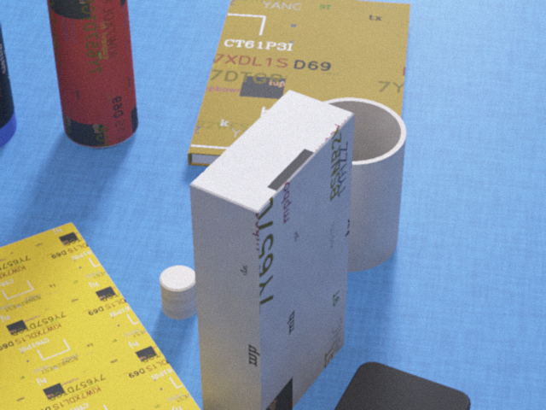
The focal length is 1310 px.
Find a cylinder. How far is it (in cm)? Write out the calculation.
Pixel: (178, 292)
Endpoints: (176, 265), (179, 318)
Apparent span = √((179 - 176)² + (318 - 265)²) = 53 px
Physical span ≈ 3.2 cm
Depth = focal length × physical span / apparent span = 1310 × 3.2 / 53 = 79.1 cm
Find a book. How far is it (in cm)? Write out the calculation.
Pixel: (299, 61)
Endpoints: (207, 83), (403, 83)
Apparent span = 403 - 207 = 196 px
Physical span ≈ 14.4 cm
Depth = focal length × physical span / apparent span = 1310 × 14.4 / 196 = 96.2 cm
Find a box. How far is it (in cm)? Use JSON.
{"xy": [273, 255], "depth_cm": 64.0}
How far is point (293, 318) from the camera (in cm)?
69.1
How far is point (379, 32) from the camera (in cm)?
101.2
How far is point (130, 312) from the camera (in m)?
0.778
